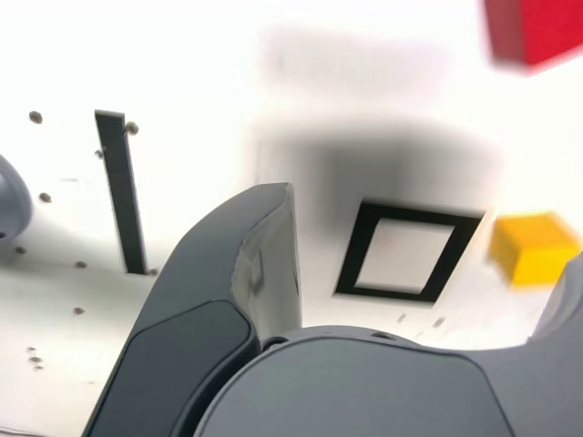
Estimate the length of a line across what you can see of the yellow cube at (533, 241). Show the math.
True span ~ 5.2 cm
Edges: (532, 215), (535, 284)
Span in pixels = sqrt((535 - 532)**2 + (284 - 215)**2) = 69 px
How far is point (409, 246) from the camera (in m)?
0.294
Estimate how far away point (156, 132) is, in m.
0.241
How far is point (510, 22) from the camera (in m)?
0.177
